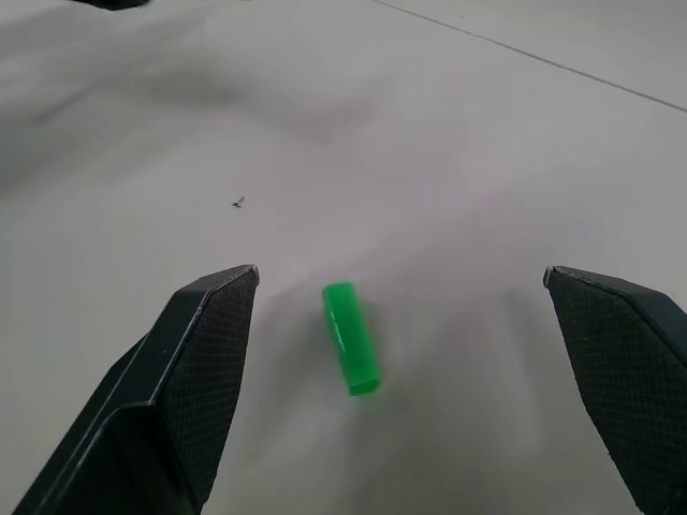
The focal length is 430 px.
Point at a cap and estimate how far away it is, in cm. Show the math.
Position in the image: (350, 338)
Edge pixels: (334, 284), (367, 392)
Size in pixels = √((367 - 334)² + (392 - 284)²) = 113 px
True size ≈ 3.5 cm
Distance from the camera = focal length × true size / size in pixels = 430 × 3.5 / 113 = 13.3 cm
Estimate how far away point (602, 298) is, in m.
0.079
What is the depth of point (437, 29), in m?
0.265
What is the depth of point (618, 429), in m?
0.073
